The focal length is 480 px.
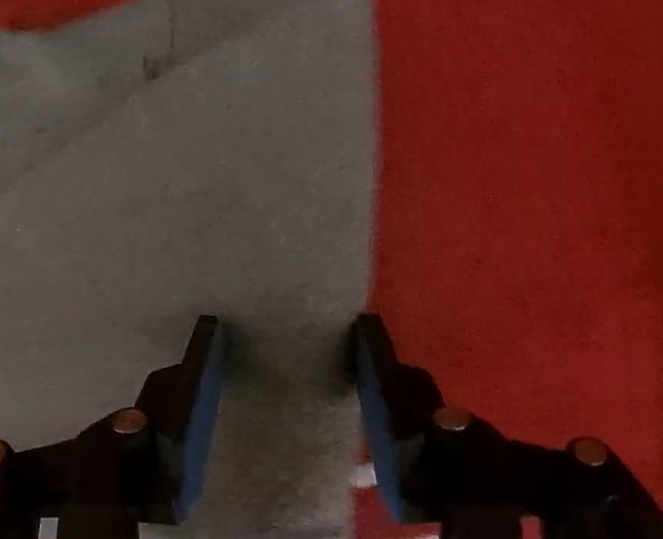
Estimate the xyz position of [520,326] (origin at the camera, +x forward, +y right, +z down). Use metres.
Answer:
(0.135, 0.057, 0.018)

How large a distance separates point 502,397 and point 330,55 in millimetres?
118

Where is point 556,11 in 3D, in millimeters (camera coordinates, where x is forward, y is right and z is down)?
(133, 81, -85)

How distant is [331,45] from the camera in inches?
5.41

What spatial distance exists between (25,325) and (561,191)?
7.86 inches

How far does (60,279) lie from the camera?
0.510 ft

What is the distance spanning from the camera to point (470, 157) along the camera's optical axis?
140 millimetres

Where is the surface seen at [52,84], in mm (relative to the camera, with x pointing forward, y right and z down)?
(155, -111, -72)

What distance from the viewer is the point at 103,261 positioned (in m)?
0.151

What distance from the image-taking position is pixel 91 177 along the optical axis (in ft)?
0.493

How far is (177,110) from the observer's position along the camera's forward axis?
14.2cm

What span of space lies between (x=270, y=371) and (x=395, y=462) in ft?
0.210

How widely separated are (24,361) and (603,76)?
0.785 feet

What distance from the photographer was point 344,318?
13.8 centimetres

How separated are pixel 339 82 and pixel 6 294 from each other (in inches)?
6.09

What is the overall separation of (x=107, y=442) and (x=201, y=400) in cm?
2.8

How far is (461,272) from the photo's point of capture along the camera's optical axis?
0.139 meters

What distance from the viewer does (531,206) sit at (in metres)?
0.136
